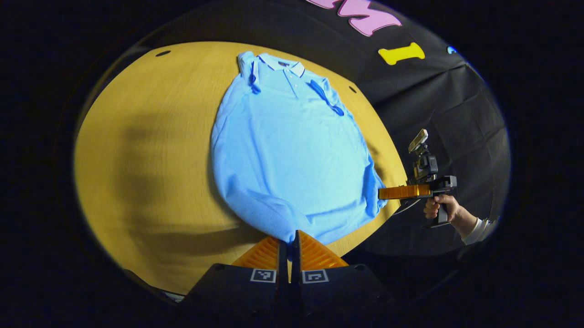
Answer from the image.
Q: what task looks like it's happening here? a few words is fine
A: folding a shirt with grippers
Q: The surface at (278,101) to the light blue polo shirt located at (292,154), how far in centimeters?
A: 13.3 centimeters
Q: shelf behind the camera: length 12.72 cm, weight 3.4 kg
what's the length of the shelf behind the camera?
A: the shelf is 12.72 cm long.
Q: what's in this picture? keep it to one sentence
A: a light blue polo shirt is laid out on a wooden table, with an orange-fingered gripper in front and a person's hand holding another gripper on the right.
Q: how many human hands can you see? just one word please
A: one
